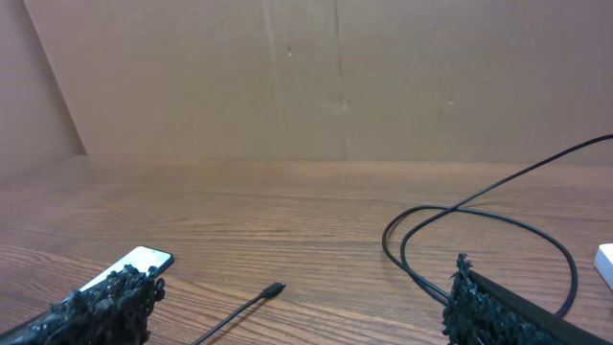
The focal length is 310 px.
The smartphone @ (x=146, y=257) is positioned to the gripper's left.
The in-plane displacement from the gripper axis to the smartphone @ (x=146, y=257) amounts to 221 mm to the left and 216 mm down.
